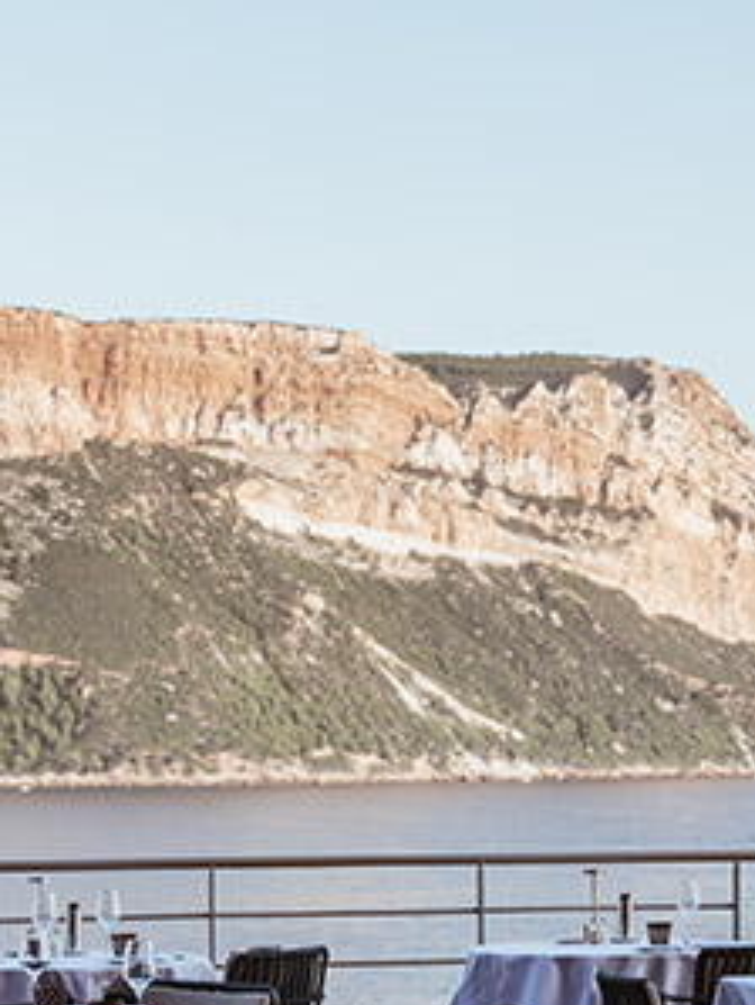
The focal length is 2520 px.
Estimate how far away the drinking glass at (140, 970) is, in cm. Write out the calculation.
Edges: (150, 939), (131, 993)
Real span ≈ 16.2 cm
Span in pixels = sqrt((150 - 131)^2 + (993 - 939)^2) = 57 px
Depth = focal length * real span / span in pixels = 2520 * 16.2 / 57 = 716.2 cm
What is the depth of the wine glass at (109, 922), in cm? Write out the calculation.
Edges: (111, 888), (108, 954)
Real span ≈ 20.6 cm
Span in pixels = sqrt((111 - 108)^2 + (954 - 888)^2) = 66 px
Depth = focal length * real span / span in pixels = 2520 * 20.6 / 66 = 786.5 cm
